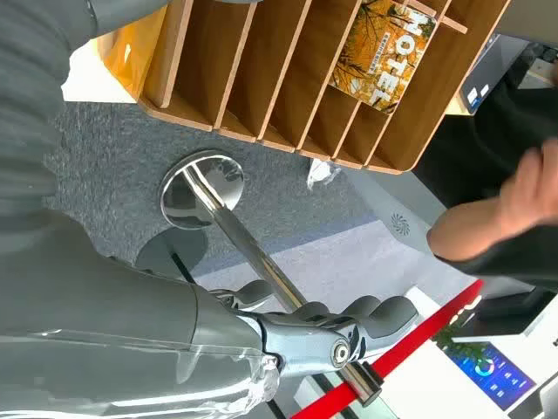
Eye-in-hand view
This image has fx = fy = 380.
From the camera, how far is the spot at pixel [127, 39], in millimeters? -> 186 mm
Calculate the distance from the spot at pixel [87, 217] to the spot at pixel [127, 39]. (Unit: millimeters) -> 1045 mm
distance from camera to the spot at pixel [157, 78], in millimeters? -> 179 mm
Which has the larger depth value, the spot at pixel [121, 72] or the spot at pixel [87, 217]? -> the spot at pixel [87, 217]
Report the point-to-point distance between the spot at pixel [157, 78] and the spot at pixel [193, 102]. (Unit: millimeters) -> 27 mm
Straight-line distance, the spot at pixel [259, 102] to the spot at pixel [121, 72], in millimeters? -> 69 mm
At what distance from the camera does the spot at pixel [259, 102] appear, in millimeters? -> 203 mm
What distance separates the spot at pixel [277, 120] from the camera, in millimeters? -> 228 mm
